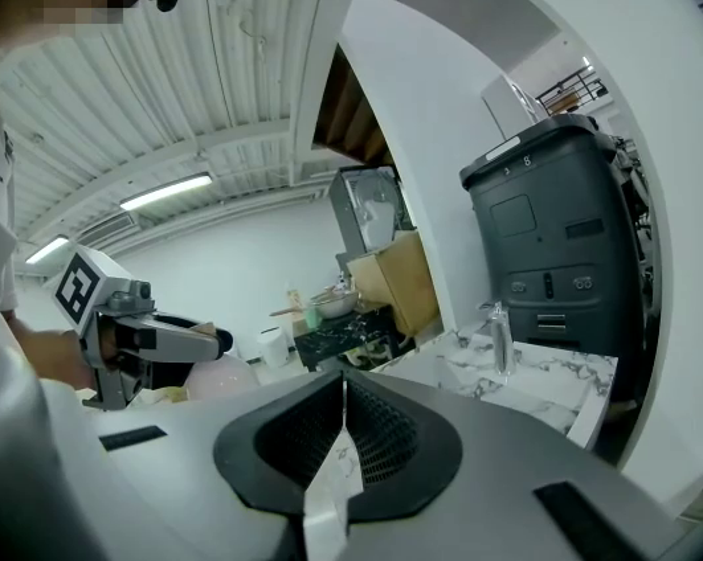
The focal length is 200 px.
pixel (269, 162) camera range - 8.3 ft
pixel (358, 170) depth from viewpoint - 5.7 ft
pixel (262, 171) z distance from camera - 8.9 ft
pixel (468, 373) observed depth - 1.4 ft
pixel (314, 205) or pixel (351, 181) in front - Pixel (351, 181)
